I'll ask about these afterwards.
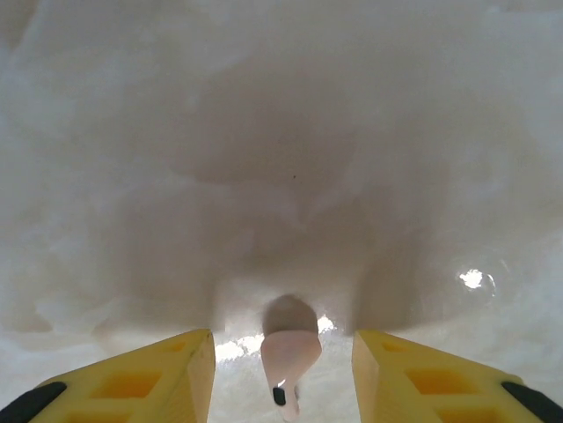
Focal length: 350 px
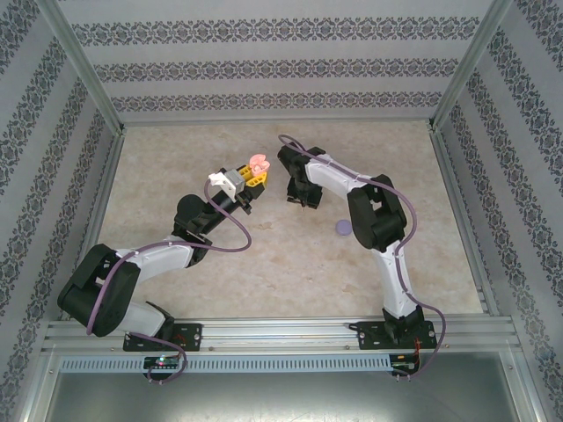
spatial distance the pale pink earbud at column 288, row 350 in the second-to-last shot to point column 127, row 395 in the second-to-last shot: 4.1 cm
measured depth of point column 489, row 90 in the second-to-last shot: 8.0 cm
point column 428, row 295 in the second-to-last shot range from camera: 9.6 cm
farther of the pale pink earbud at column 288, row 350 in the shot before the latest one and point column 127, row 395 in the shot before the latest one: the pale pink earbud at column 288, row 350 in the shot before the latest one
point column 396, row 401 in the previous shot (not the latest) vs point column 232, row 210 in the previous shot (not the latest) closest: point column 396, row 401 in the previous shot (not the latest)
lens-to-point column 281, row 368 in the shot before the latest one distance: 9.3 cm
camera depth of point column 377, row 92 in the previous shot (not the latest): 8.0 cm
